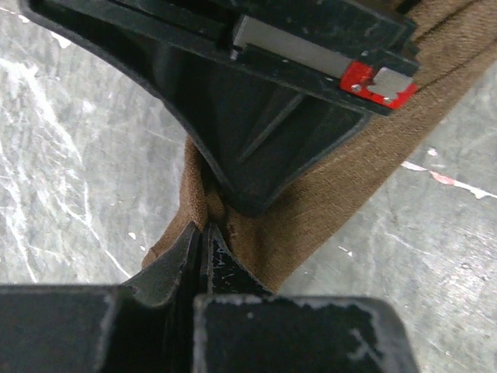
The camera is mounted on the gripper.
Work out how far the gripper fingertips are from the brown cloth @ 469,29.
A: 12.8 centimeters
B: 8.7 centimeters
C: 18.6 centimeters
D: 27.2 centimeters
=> A: 12.8 centimeters
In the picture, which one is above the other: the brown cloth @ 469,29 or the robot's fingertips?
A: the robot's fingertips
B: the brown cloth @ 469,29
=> B: the brown cloth @ 469,29
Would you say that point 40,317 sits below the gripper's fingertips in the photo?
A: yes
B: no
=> A: yes
